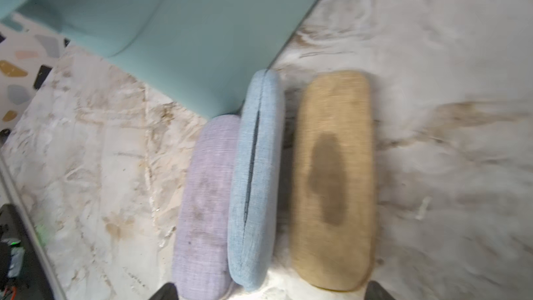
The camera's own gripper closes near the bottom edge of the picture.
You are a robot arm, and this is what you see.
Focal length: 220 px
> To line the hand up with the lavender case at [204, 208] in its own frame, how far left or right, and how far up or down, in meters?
left 0.059 m; down 0.027 m
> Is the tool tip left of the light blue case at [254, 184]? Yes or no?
no
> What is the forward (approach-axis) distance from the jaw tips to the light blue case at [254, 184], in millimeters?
~69 mm
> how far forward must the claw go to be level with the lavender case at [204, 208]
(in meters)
~0.094 m
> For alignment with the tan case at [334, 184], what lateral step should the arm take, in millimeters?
right 44 mm
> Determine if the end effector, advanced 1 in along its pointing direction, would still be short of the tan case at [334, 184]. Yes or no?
yes
